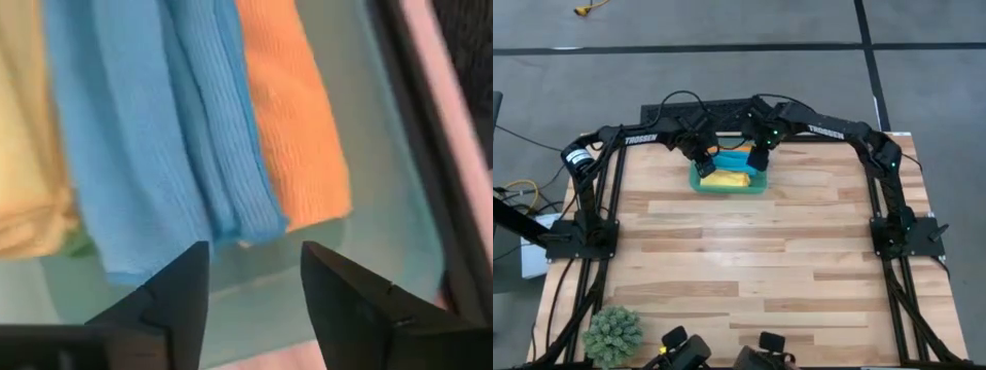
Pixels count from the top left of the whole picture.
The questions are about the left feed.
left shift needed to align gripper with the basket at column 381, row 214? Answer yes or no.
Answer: No
